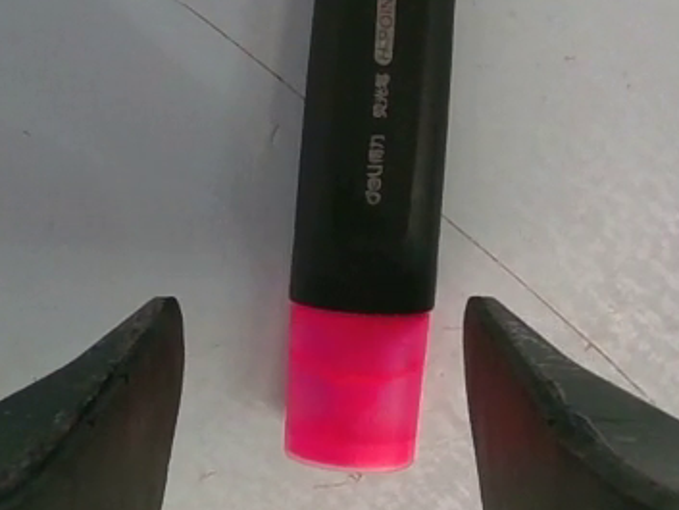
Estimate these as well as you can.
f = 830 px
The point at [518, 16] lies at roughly 154 millimeters from the camera.
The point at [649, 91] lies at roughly 158 millimeters from the camera.
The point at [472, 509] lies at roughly 181 millimeters from the camera.
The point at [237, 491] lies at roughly 179 millimeters from the camera.
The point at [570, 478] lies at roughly 82 millimeters from the camera.
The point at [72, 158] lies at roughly 160 millimeters from the camera.
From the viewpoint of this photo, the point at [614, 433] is 85 millimeters away.
